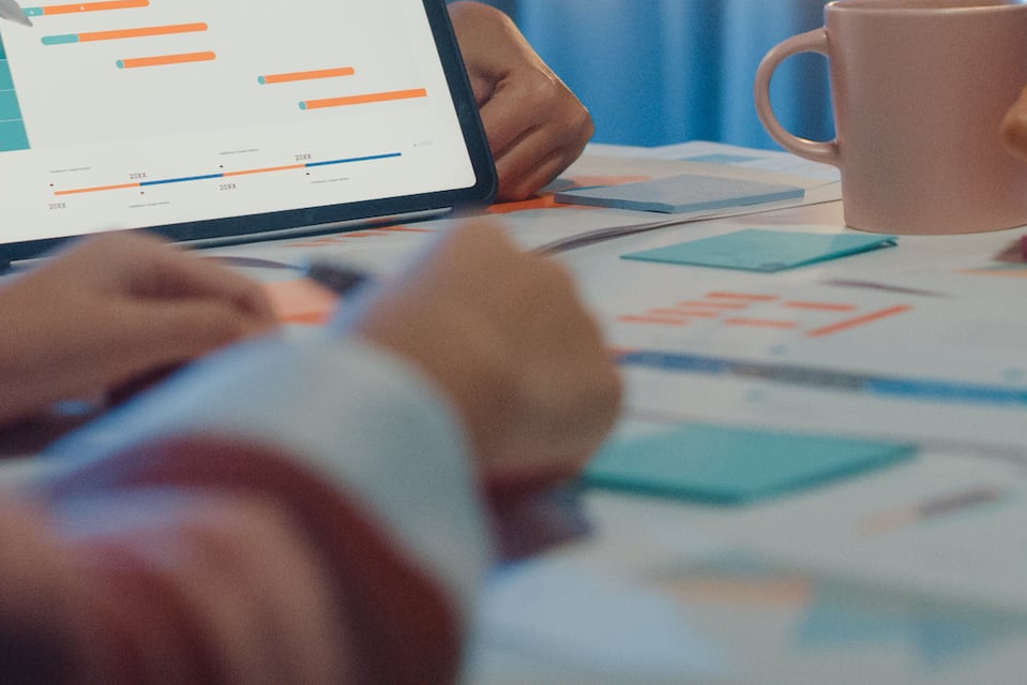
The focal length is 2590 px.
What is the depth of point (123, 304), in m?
0.763
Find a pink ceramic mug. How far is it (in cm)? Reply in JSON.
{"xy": [921, 105], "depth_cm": 98.2}
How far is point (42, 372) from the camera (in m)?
0.752
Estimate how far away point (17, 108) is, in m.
0.986
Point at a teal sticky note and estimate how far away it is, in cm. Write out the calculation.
Position in the image: (733, 463)
Opposite edges: (585, 467), (911, 451)
Span in pixels = sqrt((911 - 585)^2 + (467 - 451)^2) = 326 px
Real span ≈ 9.1 cm
Depth = focal length * real span / span in pixels = 2590 * 9.1 / 326 = 72.3 cm
